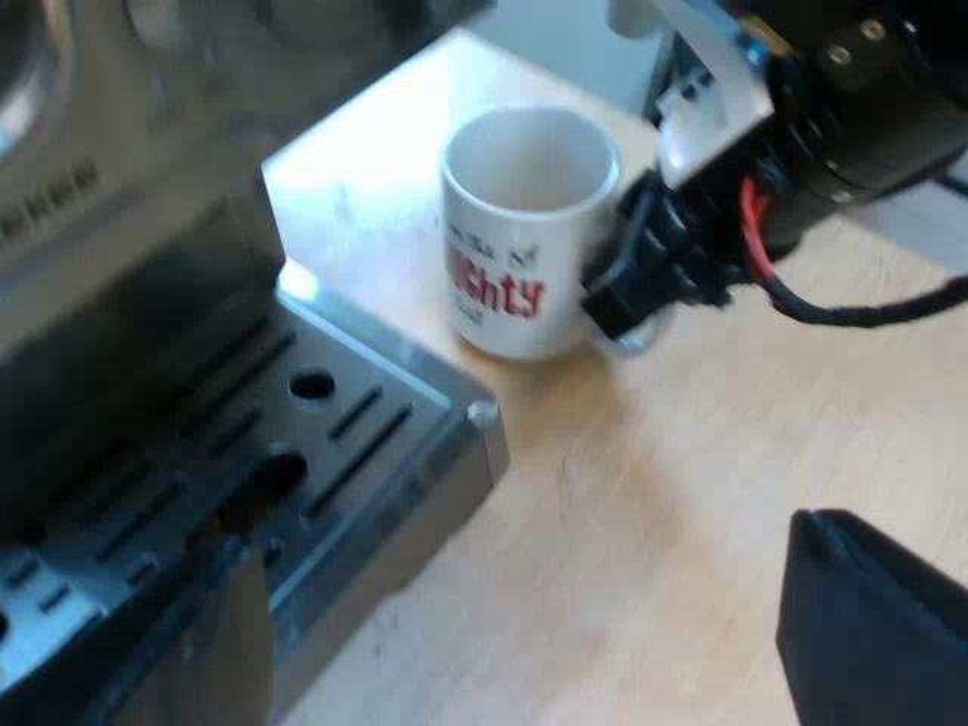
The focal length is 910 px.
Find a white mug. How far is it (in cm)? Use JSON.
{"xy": [522, 227], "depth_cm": 38.4}
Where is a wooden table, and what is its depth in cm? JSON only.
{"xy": [681, 499], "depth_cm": 43.7}
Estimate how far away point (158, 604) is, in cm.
9.5
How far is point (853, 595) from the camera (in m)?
0.099
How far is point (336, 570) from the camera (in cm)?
33.8
